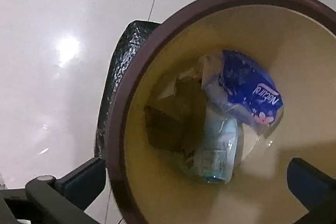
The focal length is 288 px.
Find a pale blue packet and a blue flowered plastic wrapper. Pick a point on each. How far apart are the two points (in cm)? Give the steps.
Pale blue packet: at (218, 153), depth ≈ 41.5 cm
Blue flowered plastic wrapper: at (250, 94), depth ≈ 38.5 cm
Gap across the image ≈ 9.5 cm
Depth gap = 41.5 - 38.5 = 3.0 cm
Distance = √(gap across the image² + depth gap²) = √(9.5² + 3.0²) = 10.0 cm
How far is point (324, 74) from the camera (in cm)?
28.7
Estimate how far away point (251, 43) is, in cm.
33.7
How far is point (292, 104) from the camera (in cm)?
37.6
